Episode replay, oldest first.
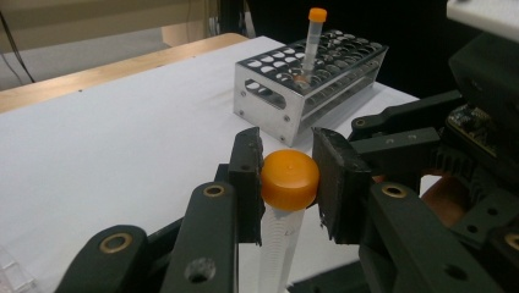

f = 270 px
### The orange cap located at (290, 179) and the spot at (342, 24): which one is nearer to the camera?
orange cap located at (290, 179)

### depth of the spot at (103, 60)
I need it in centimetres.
188.5

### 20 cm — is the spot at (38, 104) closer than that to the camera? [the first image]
No

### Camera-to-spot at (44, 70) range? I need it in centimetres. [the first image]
170.2

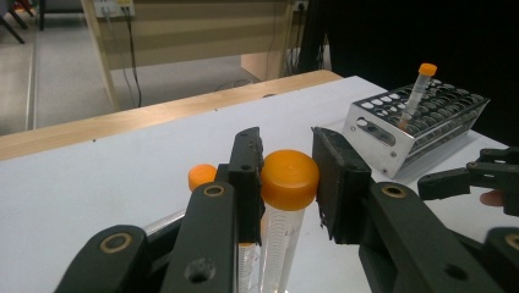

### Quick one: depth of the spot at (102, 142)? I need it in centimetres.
38.5

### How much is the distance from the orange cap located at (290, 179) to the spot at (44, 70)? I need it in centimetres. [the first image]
219.7

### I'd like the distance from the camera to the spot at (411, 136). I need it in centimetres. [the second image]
33.4

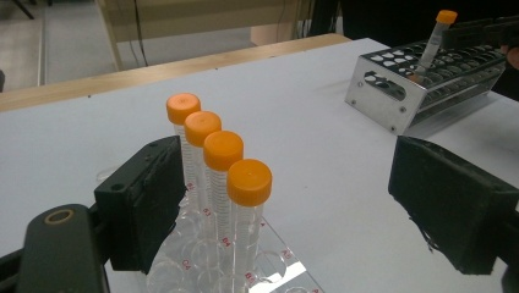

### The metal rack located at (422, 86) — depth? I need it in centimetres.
30.6

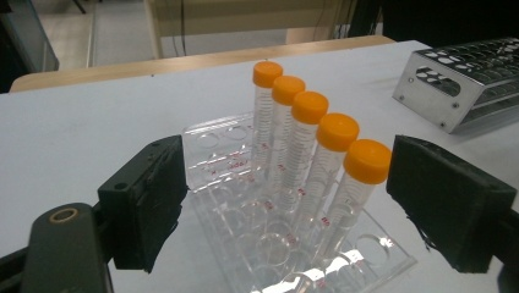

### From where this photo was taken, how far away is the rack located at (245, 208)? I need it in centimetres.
23.2

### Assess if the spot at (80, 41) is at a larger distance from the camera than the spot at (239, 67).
Yes

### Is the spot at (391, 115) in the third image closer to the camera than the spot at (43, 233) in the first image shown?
No

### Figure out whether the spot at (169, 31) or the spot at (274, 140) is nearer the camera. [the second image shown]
spot at (274, 140)

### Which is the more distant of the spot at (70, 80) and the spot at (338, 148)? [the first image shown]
spot at (70, 80)

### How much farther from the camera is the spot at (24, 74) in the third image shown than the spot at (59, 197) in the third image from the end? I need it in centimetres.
141.6

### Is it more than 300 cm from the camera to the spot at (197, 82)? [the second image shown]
No

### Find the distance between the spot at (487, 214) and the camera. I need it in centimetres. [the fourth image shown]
6.4

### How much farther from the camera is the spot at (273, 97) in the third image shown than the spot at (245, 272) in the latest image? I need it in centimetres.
21.2

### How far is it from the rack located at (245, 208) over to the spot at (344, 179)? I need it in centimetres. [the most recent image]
11.9

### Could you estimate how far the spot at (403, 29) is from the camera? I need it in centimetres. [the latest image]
133.1

